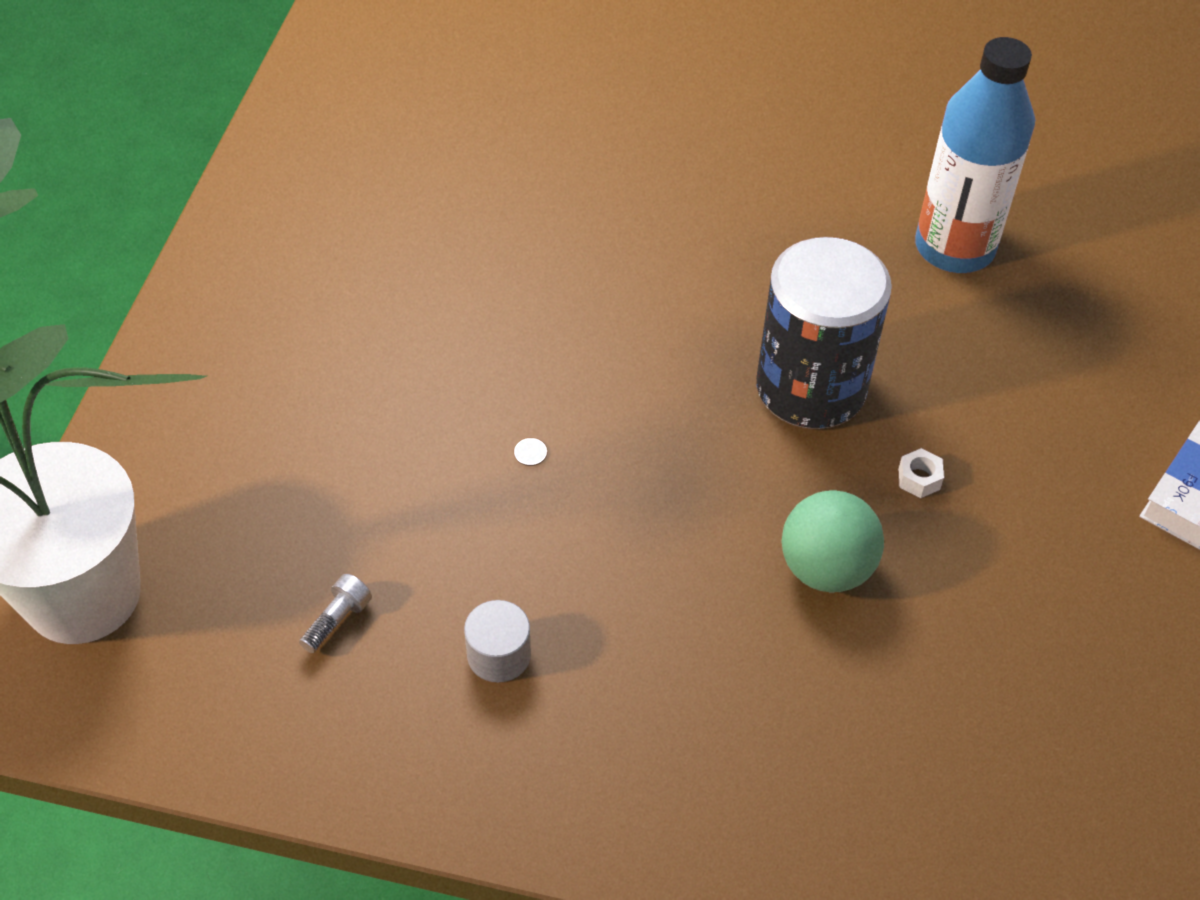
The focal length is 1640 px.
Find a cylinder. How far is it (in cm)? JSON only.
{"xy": [498, 641], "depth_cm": 94.0}
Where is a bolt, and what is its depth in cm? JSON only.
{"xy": [342, 603], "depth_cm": 97.0}
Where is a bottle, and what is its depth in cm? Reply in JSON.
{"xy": [978, 162], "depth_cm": 107.3}
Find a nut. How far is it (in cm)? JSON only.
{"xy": [924, 464], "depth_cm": 105.0}
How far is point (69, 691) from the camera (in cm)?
95.2
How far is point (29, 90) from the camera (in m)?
2.626
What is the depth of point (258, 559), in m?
1.008
